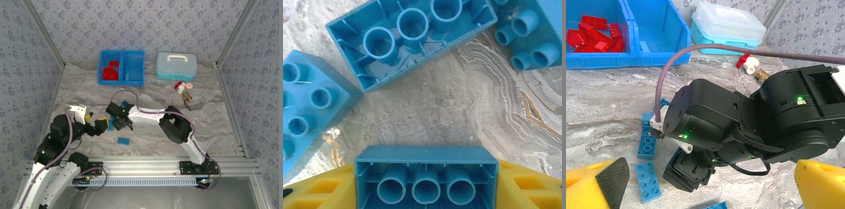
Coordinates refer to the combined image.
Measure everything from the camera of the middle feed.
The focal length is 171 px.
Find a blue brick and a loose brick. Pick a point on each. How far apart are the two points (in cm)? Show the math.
Blue brick: at (426, 172), depth ~ 7.6 cm
Loose brick: at (409, 39), depth ~ 7.2 cm
Difference across the image ~ 5.8 cm
Depth difference = 7.6 - 7.2 = 0.4 cm
Total distance = sqrt(difference across the image**2 + depth difference**2) = sqrt(5.8**2 + 0.4**2) = 5.8 cm
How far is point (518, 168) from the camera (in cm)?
7.7
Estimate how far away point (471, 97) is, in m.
0.097
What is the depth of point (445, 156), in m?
0.079
